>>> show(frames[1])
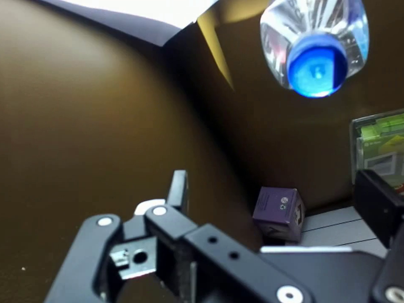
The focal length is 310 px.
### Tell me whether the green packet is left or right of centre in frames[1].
right

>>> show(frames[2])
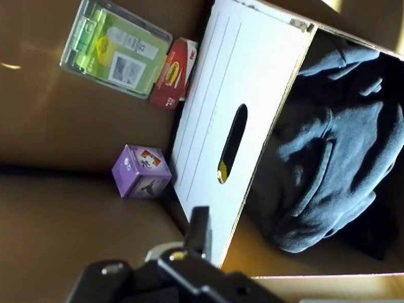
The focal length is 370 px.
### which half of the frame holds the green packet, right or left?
left

